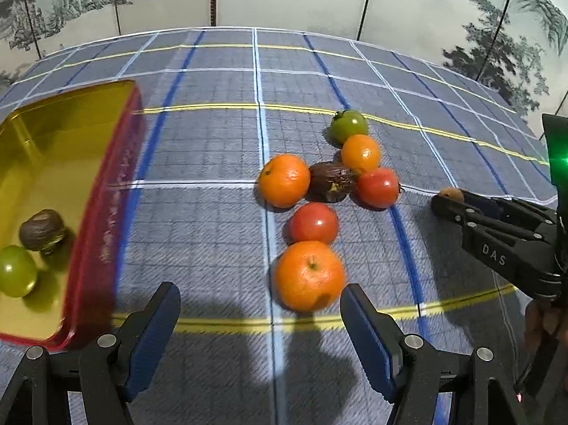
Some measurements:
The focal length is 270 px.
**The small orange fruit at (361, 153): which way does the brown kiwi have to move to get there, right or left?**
Left.

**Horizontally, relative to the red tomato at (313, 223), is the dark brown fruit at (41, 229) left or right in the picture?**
Left.

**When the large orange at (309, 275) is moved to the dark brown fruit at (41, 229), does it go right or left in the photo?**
Left.

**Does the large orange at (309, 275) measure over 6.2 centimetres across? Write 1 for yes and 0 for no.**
0

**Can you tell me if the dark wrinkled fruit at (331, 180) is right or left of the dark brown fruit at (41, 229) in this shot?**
Right.

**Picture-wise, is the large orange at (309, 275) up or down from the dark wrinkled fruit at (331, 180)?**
Down.

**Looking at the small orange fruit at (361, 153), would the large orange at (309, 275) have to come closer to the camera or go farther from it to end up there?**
Farther.

